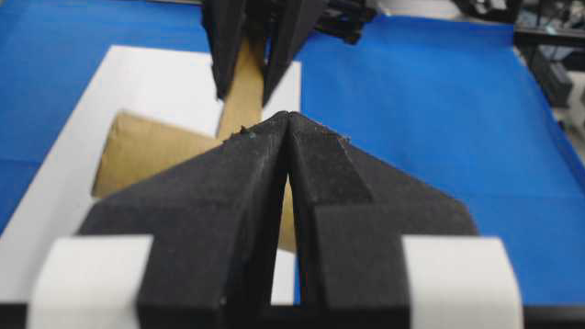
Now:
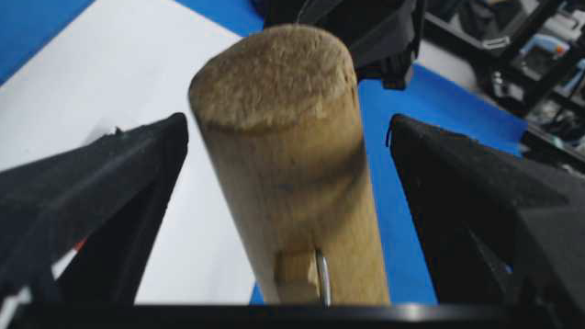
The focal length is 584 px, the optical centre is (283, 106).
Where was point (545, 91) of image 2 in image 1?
out of view
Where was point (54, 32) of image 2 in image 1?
[69, 112]
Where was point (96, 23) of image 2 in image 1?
[101, 92]
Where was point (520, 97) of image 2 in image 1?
[503, 6]
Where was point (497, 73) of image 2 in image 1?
out of view
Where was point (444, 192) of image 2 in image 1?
on the gripper
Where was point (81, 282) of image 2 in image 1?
on the gripper
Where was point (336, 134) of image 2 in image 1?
moved
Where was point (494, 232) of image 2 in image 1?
on the gripper
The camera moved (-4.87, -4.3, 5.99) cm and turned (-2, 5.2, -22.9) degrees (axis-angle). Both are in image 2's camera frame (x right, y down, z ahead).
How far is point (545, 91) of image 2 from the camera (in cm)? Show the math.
In image 1: out of view, so can't triangulate
Depth ≈ 80.2 cm
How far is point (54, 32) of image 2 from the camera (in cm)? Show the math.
In image 1: (69, 112)
Lens distortion: small
With the camera's turn undone = (69, 112) rotated by (2, -5.2, 22.9) degrees = (27, -6)
Shift in y = -6 − 32 = -38 px
Pixels from centre = -6 − 106 = -112 px
Depth = (focal length × move down − pixels from centre × move ahead) ÷ shift = (584 × (-4.3) − (-112) × 5.99) ÷ (-38) = (-2511.2 − (-670.88)) ÷ (-38) = -1840.32 ÷ (-38) = 48.4 cm
